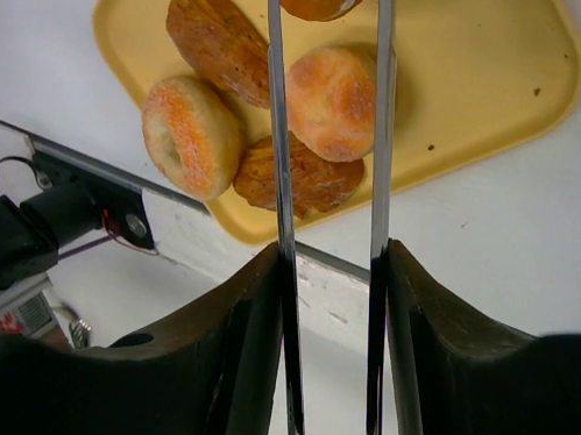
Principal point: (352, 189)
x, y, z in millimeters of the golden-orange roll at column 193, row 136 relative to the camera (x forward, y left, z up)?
(295, 102, 34)
